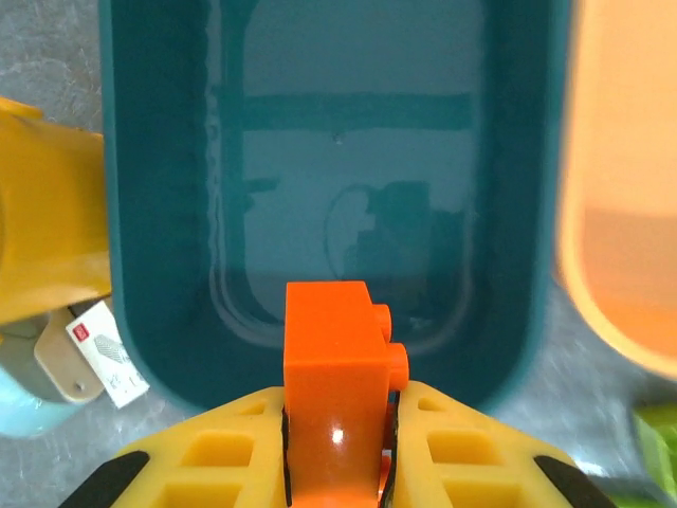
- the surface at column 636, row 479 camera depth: 206 mm.
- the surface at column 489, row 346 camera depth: 175 mm.
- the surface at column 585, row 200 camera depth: 192 mm.
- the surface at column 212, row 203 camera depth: 217 mm.
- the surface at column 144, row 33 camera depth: 170 mm.
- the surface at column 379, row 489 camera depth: 86 mm.
